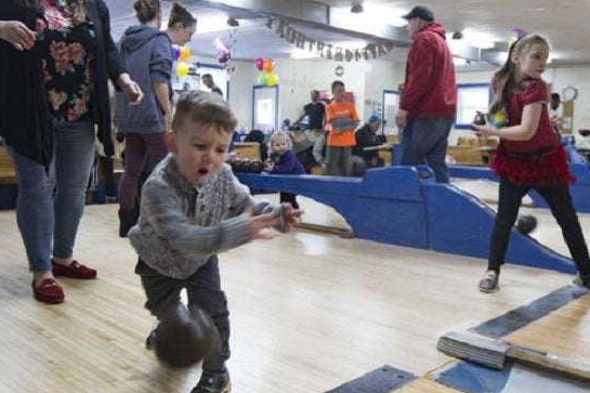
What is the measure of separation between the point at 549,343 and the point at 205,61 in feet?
51.6

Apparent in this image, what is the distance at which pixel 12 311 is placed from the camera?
2.43 metres

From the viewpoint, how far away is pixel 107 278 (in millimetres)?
2949

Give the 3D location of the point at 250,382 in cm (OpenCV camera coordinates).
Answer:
(-13, 55, 176)

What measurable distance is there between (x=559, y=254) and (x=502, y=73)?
1.11 m

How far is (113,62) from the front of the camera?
264 centimetres

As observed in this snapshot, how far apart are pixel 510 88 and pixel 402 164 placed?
139 centimetres

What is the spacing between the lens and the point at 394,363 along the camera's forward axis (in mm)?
1896

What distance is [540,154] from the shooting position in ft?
8.99

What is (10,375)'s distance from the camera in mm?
1813

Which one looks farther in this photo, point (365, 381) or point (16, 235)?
point (16, 235)

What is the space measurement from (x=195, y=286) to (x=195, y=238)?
32 centimetres

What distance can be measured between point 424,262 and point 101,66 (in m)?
2.05

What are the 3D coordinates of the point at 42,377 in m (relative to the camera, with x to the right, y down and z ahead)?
(-0.74, 0.53, 1.80)

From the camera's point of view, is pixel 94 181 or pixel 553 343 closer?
pixel 553 343

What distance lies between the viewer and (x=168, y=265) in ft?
5.46

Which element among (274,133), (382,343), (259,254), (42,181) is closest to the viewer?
(382,343)

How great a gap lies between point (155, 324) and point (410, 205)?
6.98ft

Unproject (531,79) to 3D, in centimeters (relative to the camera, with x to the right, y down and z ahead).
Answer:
(114, -56, 277)

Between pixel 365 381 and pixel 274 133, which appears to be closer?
pixel 365 381

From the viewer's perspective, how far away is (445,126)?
404cm

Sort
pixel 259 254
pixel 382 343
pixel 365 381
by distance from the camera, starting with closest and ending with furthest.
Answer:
pixel 365 381
pixel 382 343
pixel 259 254

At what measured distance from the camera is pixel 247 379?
178 cm
